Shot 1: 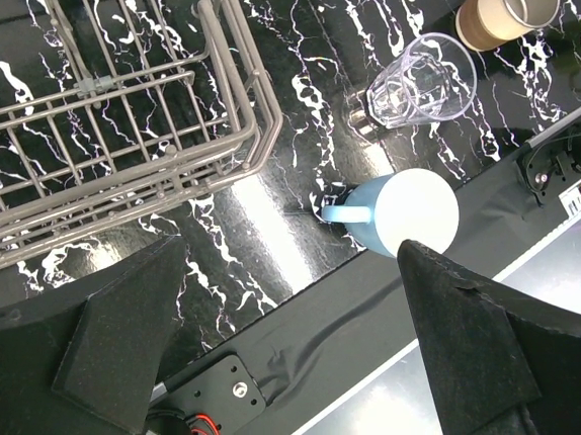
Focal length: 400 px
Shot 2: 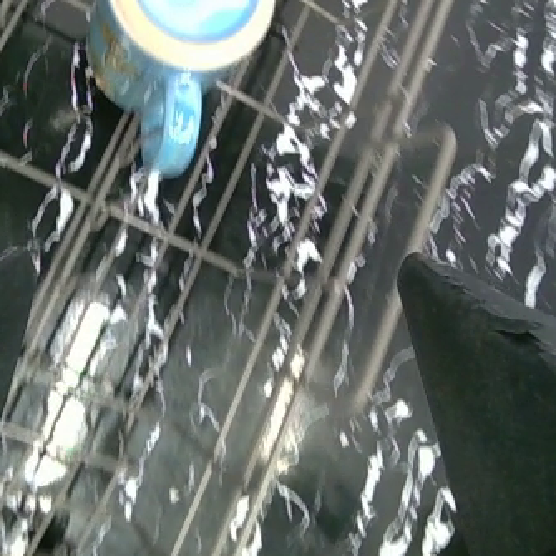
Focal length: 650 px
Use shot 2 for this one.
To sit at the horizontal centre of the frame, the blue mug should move right.
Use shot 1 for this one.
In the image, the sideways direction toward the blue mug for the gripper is right.
